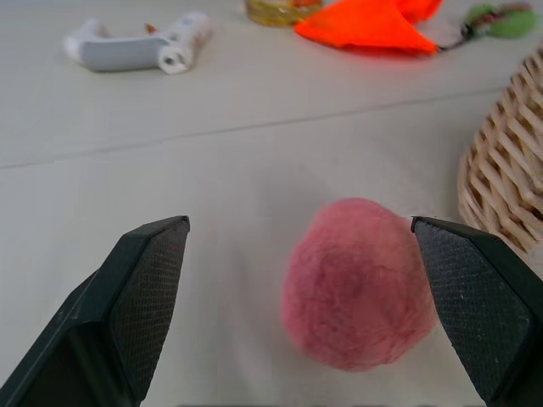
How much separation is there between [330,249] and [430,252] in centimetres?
3.6

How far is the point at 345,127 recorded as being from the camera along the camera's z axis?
0.26m

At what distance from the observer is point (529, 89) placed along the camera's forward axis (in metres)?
0.14

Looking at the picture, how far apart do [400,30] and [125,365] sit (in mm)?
358

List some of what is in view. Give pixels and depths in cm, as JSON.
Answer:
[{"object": "wicker basket", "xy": [509, 182], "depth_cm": 14.6}]

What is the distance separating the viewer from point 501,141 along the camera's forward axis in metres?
0.15

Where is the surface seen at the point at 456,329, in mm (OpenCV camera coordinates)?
(45, 30, 80)

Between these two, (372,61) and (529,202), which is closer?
(529,202)

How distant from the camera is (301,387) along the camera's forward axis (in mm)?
124

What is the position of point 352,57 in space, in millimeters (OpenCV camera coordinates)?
(86, -156, 353)

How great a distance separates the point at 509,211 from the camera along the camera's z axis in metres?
0.14

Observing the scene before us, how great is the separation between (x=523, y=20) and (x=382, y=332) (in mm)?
453

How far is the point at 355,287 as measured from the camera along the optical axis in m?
0.11

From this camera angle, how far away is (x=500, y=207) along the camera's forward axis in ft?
0.49

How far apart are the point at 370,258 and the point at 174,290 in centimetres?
6.4

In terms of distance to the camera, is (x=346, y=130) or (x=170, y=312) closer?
(x=170, y=312)

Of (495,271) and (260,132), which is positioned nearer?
(495,271)

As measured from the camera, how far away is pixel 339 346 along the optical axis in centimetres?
11.2
